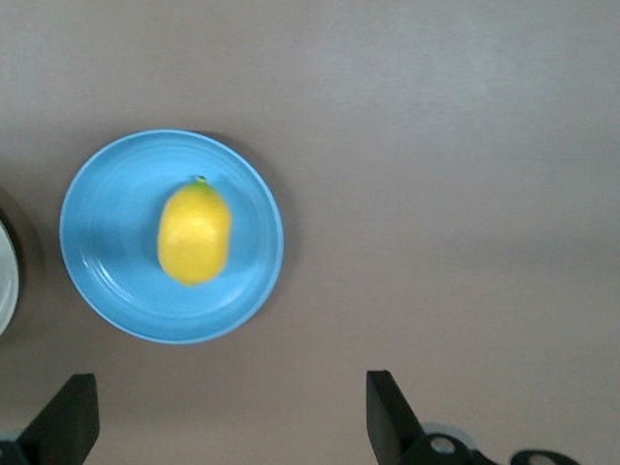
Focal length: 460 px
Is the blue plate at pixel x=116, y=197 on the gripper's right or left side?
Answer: left
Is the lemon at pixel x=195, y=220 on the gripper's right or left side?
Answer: left
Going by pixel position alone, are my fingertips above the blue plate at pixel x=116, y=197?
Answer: no
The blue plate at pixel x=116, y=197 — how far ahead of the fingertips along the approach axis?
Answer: approx. 10 inches
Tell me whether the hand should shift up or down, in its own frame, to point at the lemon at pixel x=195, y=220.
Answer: up
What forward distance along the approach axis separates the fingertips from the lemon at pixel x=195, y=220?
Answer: approx. 8 inches
